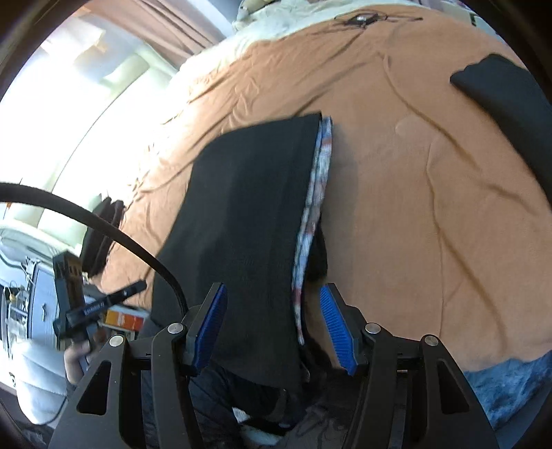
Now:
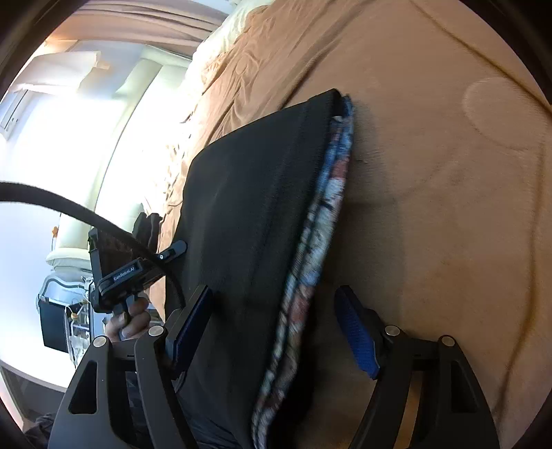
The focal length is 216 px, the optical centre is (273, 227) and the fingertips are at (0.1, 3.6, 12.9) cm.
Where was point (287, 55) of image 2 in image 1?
[291, 88]
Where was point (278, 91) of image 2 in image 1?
[284, 110]
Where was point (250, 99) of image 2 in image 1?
[253, 112]
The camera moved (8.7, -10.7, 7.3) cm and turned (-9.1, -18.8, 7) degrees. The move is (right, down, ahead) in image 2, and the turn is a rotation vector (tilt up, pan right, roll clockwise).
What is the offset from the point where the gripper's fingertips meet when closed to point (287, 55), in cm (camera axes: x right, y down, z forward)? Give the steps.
In image 1: (291, 88)
Lens distortion: large, but it mostly cancels out here
Corrected for the turn = (291, 88) rotated by (9.1, 18.8, -7) degrees = (351, 13)
Parallax in x = 351 − 287 = 64 px
Pixels from centre = 351 − 273 = 78 px
Depth = (focal length × move right − pixels from centre × move ahead) ÷ parallax = (216 × 8.7 − 78 × 7.3) ÷ 64 = (1879.2 − 569.4) ÷ 64 = 1309.8 ÷ 64 = 20.5 cm
Right of the camera ≈ 1.7 cm
Down from the camera ≈ -21.4 cm
Offset = (right, down, depth) − fingertips = (1.7, -21.4, 20.5) − (0.1, 3.6, 12.9) = (1.6, -25.0, 7.6) cm
Between the fingers? no
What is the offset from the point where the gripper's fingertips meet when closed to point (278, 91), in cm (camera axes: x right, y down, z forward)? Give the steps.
In image 1: (284, 110)
Lens distortion: large, but it mostly cancels out here
Corrected for the turn = (284, 110) rotated by (9.1, 18.8, -7) degrees = (345, 45)
Parallax in x = 345 − 278 = 67 px
Pixels from centre = 345 − 273 = 72 px
Depth = (focal length × move right − pixels from centre × move ahead) ÷ parallax = (216 × 8.7 − 72 × 7.3) ÷ 67 = (1879.2 − 525.6) ÷ 67 = 1353.6 ÷ 67 = 20.2 cm
Right of the camera ≈ 0.5 cm
Down from the camera ≈ -14.9 cm
Offset = (right, down, depth) − fingertips = (0.5, -14.9, 20.2) − (0.1, 3.6, 12.9) = (0.4, -18.5, 7.3) cm
Between the fingers? no
